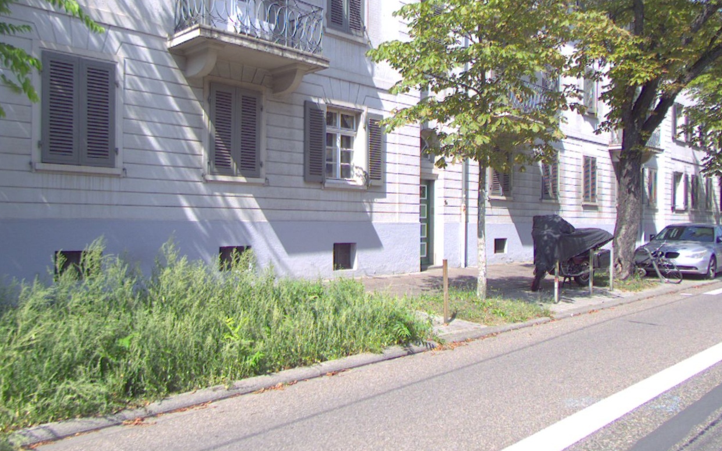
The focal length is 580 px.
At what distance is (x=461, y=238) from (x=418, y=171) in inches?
113

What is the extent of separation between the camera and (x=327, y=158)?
14459 mm

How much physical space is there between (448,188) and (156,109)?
9.12 metres

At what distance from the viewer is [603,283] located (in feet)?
43.7

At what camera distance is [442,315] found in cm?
890

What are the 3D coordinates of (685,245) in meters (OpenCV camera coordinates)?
(8.51, 0.51, 16.40)

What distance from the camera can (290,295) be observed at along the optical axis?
6.80 meters

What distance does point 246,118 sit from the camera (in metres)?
11.1

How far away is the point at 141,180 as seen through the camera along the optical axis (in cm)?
959

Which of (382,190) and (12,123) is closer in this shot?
(12,123)

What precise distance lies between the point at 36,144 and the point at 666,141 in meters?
28.4

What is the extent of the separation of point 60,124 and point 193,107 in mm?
2431

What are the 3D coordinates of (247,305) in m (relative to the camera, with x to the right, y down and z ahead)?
(-1.28, 0.87, 6.45)

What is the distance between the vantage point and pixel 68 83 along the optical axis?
28.6 ft

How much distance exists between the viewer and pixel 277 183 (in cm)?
1177

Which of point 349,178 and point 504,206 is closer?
point 349,178

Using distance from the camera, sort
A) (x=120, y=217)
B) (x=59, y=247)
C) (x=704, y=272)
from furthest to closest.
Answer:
(x=704, y=272) → (x=120, y=217) → (x=59, y=247)

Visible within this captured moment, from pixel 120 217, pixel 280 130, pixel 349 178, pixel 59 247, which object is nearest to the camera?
pixel 59 247

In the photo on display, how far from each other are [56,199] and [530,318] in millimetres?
7481

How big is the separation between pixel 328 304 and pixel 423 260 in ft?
29.9

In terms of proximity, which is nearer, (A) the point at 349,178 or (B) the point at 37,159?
(B) the point at 37,159

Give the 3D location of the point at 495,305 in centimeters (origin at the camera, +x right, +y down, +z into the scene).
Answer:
(209, 121, 941)

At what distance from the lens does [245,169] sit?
11.1 m
